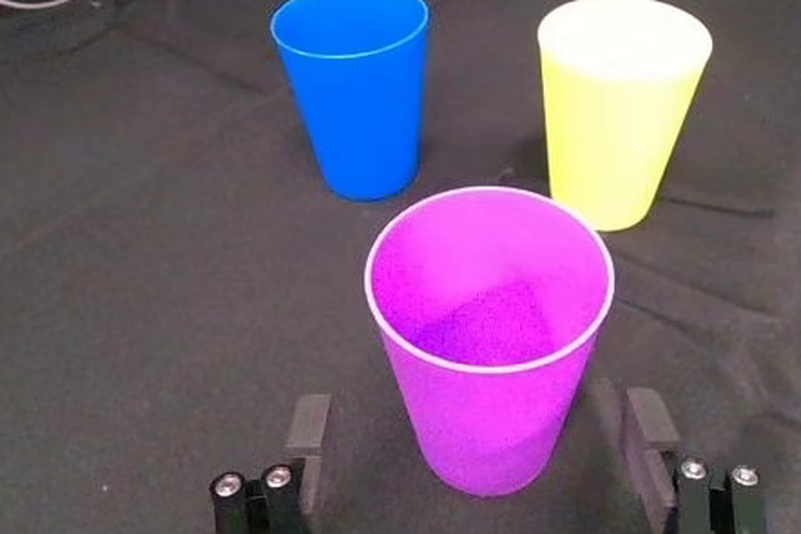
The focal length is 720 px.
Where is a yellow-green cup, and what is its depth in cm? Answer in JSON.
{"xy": [626, 58], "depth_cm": 29.9}
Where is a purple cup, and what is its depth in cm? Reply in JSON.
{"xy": [488, 279], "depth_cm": 22.4}
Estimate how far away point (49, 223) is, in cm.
32.4
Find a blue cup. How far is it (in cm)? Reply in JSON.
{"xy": [350, 38], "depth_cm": 32.0}
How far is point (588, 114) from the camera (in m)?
0.260
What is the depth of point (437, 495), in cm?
22.2
